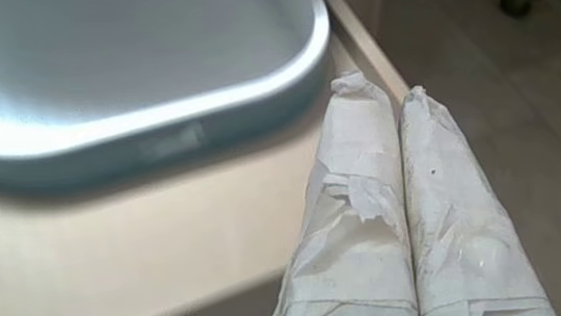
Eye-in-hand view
* **line length the surface at (x=101, y=201) to the surface at (x=225, y=27):** 23cm
* **measured depth of the surface at (x=513, y=168):** 171cm
* **line length the surface at (x=513, y=168) to the surface at (x=172, y=242):** 136cm
* **the surface at (x=10, y=46) or the surface at (x=172, y=242) in front:** the surface at (x=172, y=242)
* **the surface at (x=10, y=46) to the surface at (x=163, y=186) dist:** 23cm
* **camera depth of the surface at (x=171, y=175):** 57cm
* **the surface at (x=225, y=27) observed depth:** 69cm
